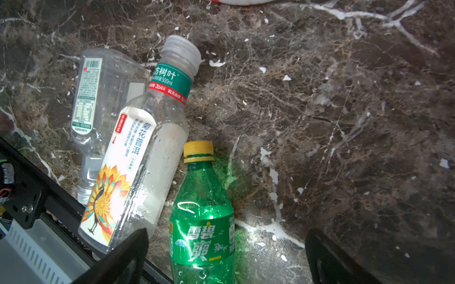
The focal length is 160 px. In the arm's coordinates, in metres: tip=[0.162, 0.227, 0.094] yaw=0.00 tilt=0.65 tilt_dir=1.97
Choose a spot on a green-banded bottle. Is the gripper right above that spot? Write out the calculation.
Green-banded bottle: at (201, 226)
Spot straight below the gripper: (246, 206)
Offset right in the picture ≈ -0.026 m
Offset up in the picture ≈ -0.004 m
Picture right, in the arm's axes = (cos(yaw), sin(yaw)) = (cos(0.00), sin(0.00)) = (1.000, 0.000)
Picture up, in the arm's axes = (-sin(yaw), cos(yaw)) = (0.000, 1.000)
Move = offset right * picture right + offset up * picture up = -0.026 * (1.000, 0.000) + (-0.004) * (0.000, 1.000) = (-0.026, -0.004) m
New position = tip + move = (0.162, 0.227) + (-0.026, -0.004) = (0.136, 0.223) m
Length of the move = sqrt((-0.026)^2 + (-0.004)^2) = 0.026 m
Lined up (within 0.02 m)? 0.026 >= 0.02, so no
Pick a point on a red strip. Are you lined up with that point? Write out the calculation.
Red strip: at (155, 86)
Spot straight below the gripper: (246, 206)
Offset right in the picture ≈ -0.079 m
Offset up in the picture ≈ 0.115 m
Picture right, in the arm's axes = (cos(yaw), sin(yaw)) = (cos(0.00), sin(0.00)) = (1.000, 0.000)
Picture up, in the arm's axes = (-sin(yaw), cos(yaw)) = (0.000, 1.000)
Move = offset right * picture right + offset up * picture up = -0.079 * (1.000, 0.000) + 0.115 * (0.000, 1.000) = (-0.079, 0.115) m
New position = tip + move = (0.162, 0.227) + (-0.079, 0.115) = (0.083, 0.342) m
Length of the move = sqrt((-0.079)^2 + 0.115^2) = 0.140 m
Lined up (within 0.02 m)? 0.140 >= 0.02, so no
